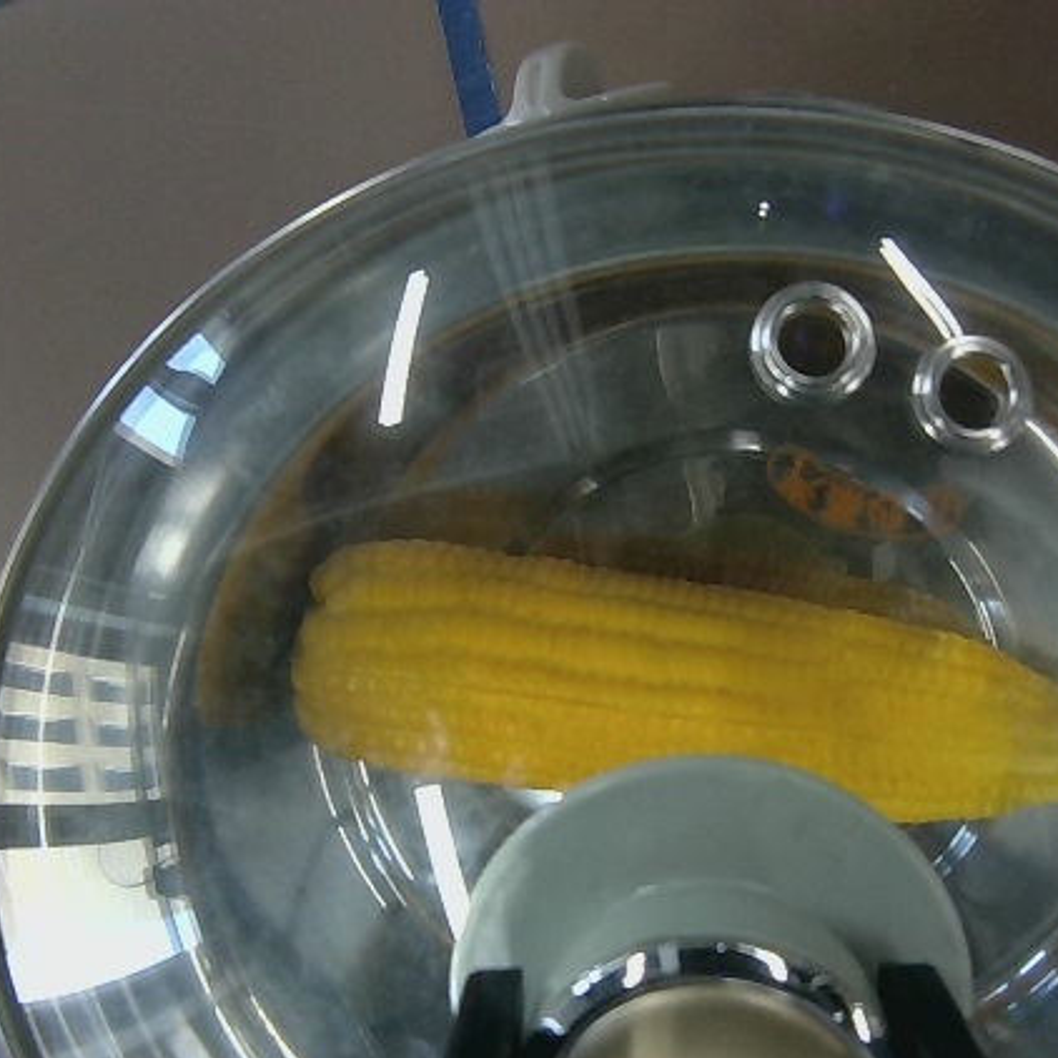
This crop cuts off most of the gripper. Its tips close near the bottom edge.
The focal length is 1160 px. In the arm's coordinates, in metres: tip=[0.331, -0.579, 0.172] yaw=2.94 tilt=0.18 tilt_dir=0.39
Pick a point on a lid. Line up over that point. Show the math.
Lid: pixel (848, 362)
Spot straight below the gripper: (700, 1029)
Offset right in the picture ≈ 0.022 m
Offset up in the picture ≈ 0.090 m
Picture right, in the arm's axes = (cos(yaw), sin(yaw)) = (cos(2.94), sin(2.94)) = (-0.980, 0.200)
Picture up, in the arm's axes = (-sin(yaw), cos(yaw)) = (-0.200, -0.980)
Move = offset right * picture right + offset up * picture up = 0.022 * (-0.980, 0.200) + 0.090 * (-0.200, -0.980) = (-0.040, -0.084) m
New position = tip + move = (0.331, -0.579) + (-0.040, -0.084) = (0.291, -0.663) m
Length of the move = sqrt((-0.040)^2 + (-0.084)^2) = 0.093 m
Lined up before the move (within 0.02 m)? 0.093 >= 0.02, so no
